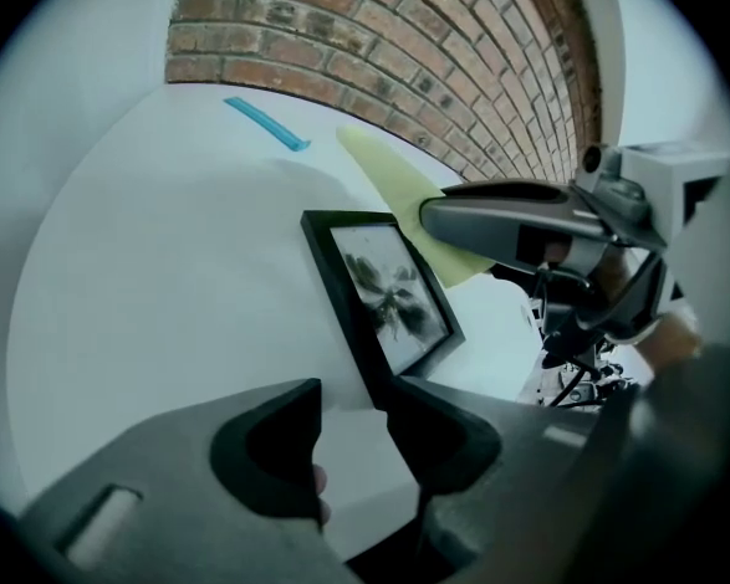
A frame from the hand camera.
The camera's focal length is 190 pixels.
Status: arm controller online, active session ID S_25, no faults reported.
Query: quick check: the cloth at pixel (x=386, y=175) or the spot at pixel (x=453, y=369) closer to cam? Tell me briefly.
Result: The cloth at pixel (x=386, y=175), by the look of it.
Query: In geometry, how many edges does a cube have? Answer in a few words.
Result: Twelve edges
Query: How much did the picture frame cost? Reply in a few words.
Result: Can't tell from the photo
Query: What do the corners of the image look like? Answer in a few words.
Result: Dark, from lens vignetting
Query: distance the spot at pixel (x=245, y=134) and the cloth at pixel (x=386, y=175)
Measure in cm. Tell me briefly.
Result: roughly 17.8 centimetres
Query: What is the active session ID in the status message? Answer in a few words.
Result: S_25
Query: Give an estimate of the distance between the spot at pixel (x=199, y=236) and the spot at pixel (x=453, y=369). Measure in cm. Tell me briefly.
Result: About 23.5 centimetres apart.
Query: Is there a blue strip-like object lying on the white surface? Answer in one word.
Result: Yes
